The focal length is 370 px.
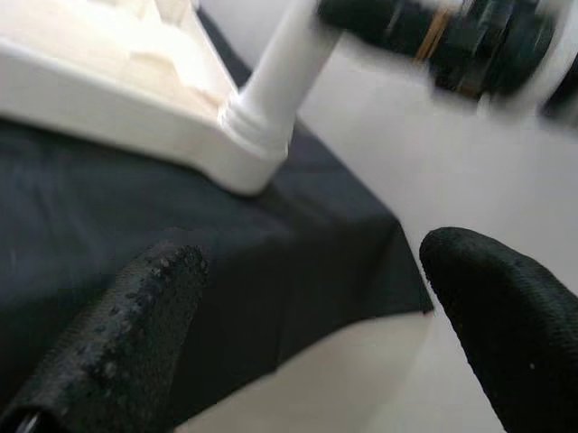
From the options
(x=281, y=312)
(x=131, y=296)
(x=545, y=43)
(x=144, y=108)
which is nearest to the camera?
(x=131, y=296)

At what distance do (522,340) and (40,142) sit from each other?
21.1 cm

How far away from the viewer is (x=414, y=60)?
6.44 inches

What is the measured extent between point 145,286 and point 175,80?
210 mm

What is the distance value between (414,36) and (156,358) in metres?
0.156

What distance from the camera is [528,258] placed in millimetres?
75

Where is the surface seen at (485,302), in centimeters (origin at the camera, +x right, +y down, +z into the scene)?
(4.0, 1.8, 7.6)

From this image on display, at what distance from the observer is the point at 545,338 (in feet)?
0.203

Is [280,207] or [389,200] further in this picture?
[389,200]

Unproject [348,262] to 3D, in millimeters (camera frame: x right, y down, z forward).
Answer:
(46, 39, 314)

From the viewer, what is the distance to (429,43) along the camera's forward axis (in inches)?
6.13

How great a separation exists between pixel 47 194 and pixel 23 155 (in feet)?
0.087

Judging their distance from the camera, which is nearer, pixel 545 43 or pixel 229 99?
pixel 545 43

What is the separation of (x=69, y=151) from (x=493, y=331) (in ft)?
0.658

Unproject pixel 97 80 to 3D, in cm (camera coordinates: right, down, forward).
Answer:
(-9.5, -6.6, 17.6)

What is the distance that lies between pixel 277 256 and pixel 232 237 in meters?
0.042

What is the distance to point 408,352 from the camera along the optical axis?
377 millimetres

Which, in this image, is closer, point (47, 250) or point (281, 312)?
point (47, 250)

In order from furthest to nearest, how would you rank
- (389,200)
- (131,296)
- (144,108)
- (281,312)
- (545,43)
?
(389,200)
(281,312)
(144,108)
(545,43)
(131,296)

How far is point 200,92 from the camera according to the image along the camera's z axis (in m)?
0.243

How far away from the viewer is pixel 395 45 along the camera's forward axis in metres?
0.162

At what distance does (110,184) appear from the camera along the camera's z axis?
0.186m

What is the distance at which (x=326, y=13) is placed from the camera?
168 millimetres
